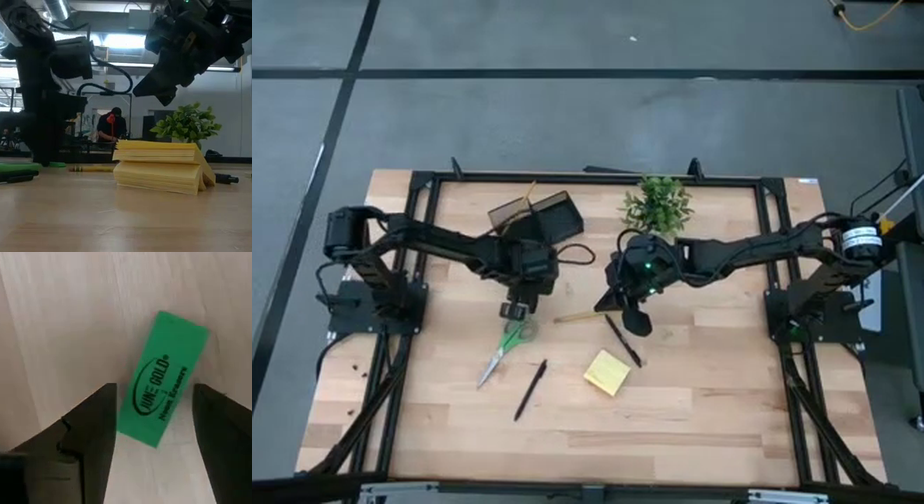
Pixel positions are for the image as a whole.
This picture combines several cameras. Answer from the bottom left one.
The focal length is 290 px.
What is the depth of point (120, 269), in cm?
10.0
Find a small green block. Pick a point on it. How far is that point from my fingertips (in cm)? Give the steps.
Where the fingertips would meet: pixel (156, 397), depth ≈ 11.0 cm
Small green block: pixel (163, 379), depth ≈ 9.8 cm
Forward = object depth − fingertip depth = 9.8 − 11.0 = -1.2 cm
Right of the fingertips ≈ 0.1 cm
Down from the fingertips ≈ -0.8 cm
Distance = √(forward² + right² + down²) = √((-1.2)² + 0.1² + (-0.8)²) = 1.4 cm
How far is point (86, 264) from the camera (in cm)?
10.2
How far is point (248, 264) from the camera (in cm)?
9.0
